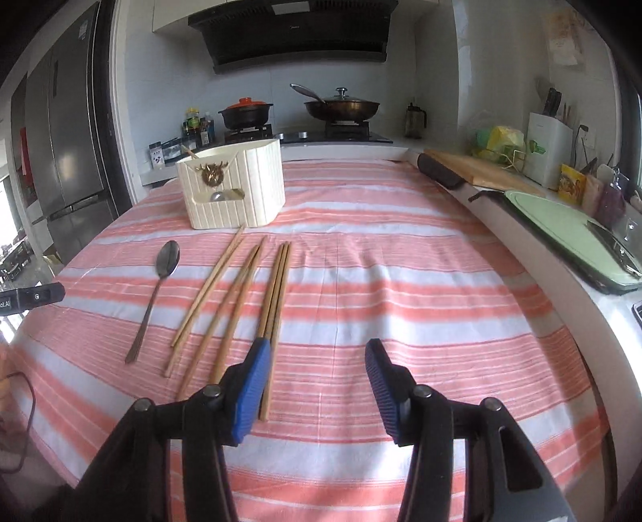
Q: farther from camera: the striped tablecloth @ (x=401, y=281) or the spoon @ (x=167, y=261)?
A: The spoon is further away.
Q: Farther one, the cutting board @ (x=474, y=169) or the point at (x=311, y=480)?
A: The cutting board @ (x=474, y=169) is more distant.
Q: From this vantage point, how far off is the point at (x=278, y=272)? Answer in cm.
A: The point at (x=278, y=272) sits about 27.9 centimeters away.
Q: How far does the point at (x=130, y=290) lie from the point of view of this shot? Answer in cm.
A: The depth is 26.5 centimeters.
